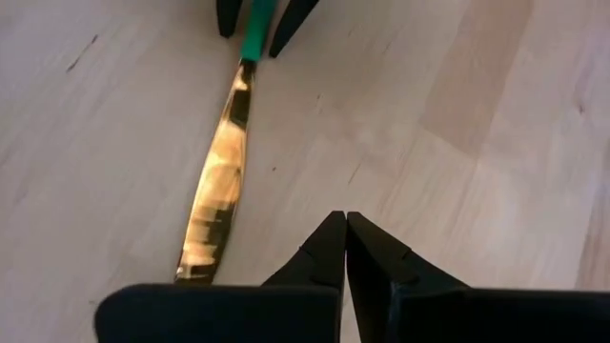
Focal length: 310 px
Question: camera to the spot at pixel (213, 20) longer than camera to the spot at pixel (196, 274)?
1: Yes
2: No
Answer: 1

Question: How far from the camera would you say the spot at pixel (125, 178) is?
1: 135 millimetres
2: 77 millimetres
Answer: 1

Question: Find the distance between the spot at pixel (268, 159) and the camera.
1: 315 millimetres
2: 153 millimetres
Answer: 2

Question: Estimate how far from the lens the spot at pixel (256, 197) is.
1: 98 millimetres
2: 227 millimetres
3: 149 millimetres
Answer: 3

Question: camera to the spot at pixel (40, 110) distance pls
1: 131 millimetres
2: 279 millimetres
3: 596 millimetres
Answer: 1

Question: Guess how far the spot at pixel (72, 15) is from the lens.
1: 80 millimetres
2: 140 millimetres
3: 26 millimetres
4: 46 millimetres
Answer: 2

Question: Kindly provide the distance between the spot at pixel (72, 15) and the spot at pixel (40, 110).
1: 15 millimetres
2: 27 millimetres
3: 47 millimetres
4: 83 millimetres
Answer: 3

